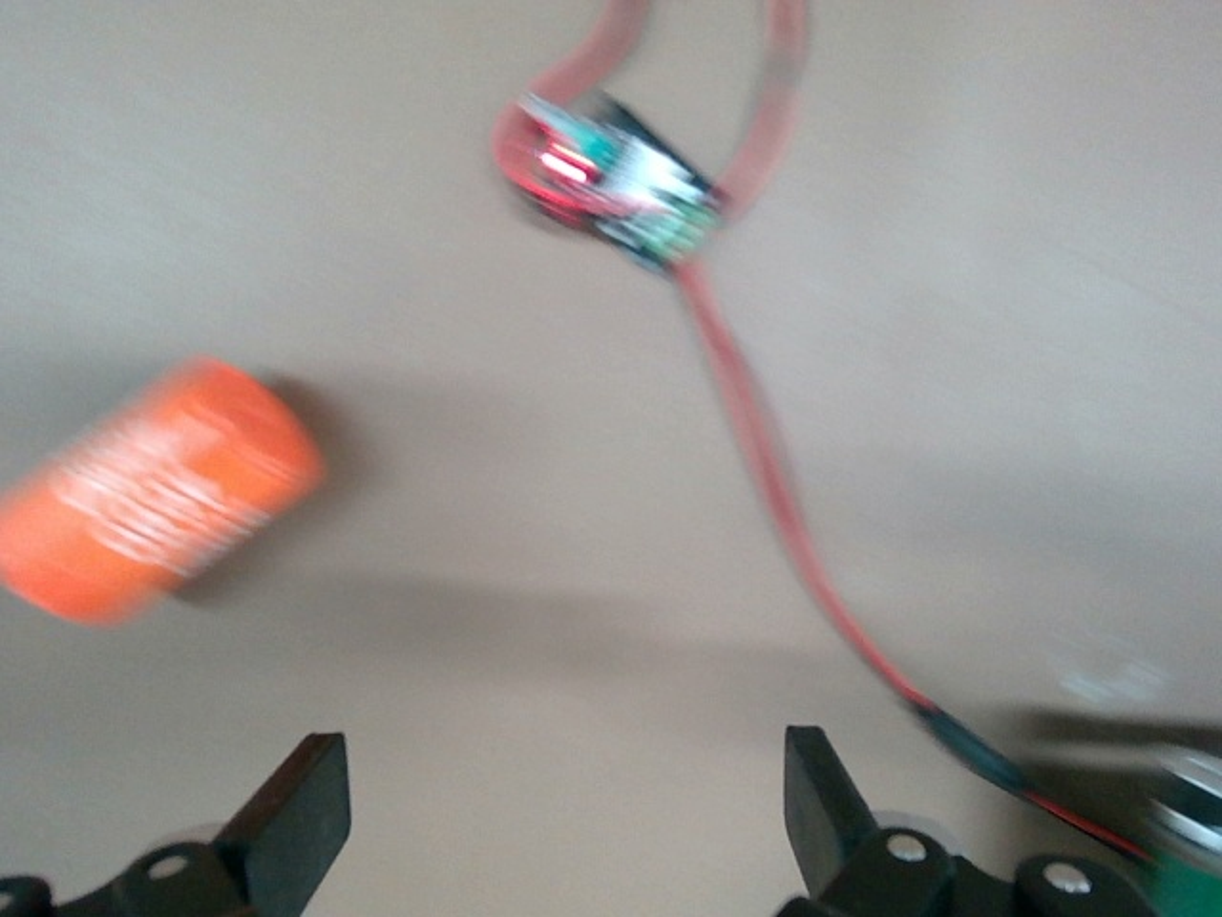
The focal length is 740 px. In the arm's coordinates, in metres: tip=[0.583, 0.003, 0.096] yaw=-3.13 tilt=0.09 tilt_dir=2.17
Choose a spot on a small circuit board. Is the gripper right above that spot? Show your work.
Small circuit board: pixel (621, 174)
Going straight down, the gripper lands at: (573, 589)
Offset right in the image ≈ 0.020 m
Offset up in the image ≈ 0.142 m
Image right, in the arm's axes = (cos(yaw), sin(yaw)) = (cos(-3.13), sin(-3.13)) = (-1.000, -0.012)
Image up, in the arm's axes = (-sin(yaw), cos(yaw)) = (0.012, -1.000)
Move = offset right × image right + offset up × image up = 0.020 × (-1.000, -0.012) + 0.142 × (0.012, -1.000) = (-0.018, -0.142) m
New position = tip + move = (0.583, 0.003) + (-0.018, -0.142) = (0.565, -0.139) m
Distance to move = √((-0.018)² + (-0.142)²) = 0.143 m
Lined up (within 0.02 m)? 0.143 ≥ 0.02, so no
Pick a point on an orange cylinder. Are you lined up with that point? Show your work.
Orange cylinder: pixel (155, 488)
Going straight down, the gripper lands at: (573, 589)
Offset right in the image ≈ -0.121 m
Offset up in the image ≈ 0.049 m
Image right, in the arm's axes = (cos(yaw), sin(yaw)) = (cos(-3.13), sin(-3.13)) = (-1.000, -0.012)
Image up, in the arm's axes = (-sin(yaw), cos(yaw)) = (0.012, -1.000)
Move = offset right × image right + offset up × image up = -0.121 × (-1.000, -0.012) + 0.049 × (0.012, -1.000) = (0.122, -0.048) m
New position = tip + move = (0.583, 0.003) + (0.122, -0.048) = (0.705, -0.045) m
Distance to move = √(0.122² + (-0.048)²) = 0.131 m
Lined up (within 0.02 m)? 0.131 ≥ 0.02, so no
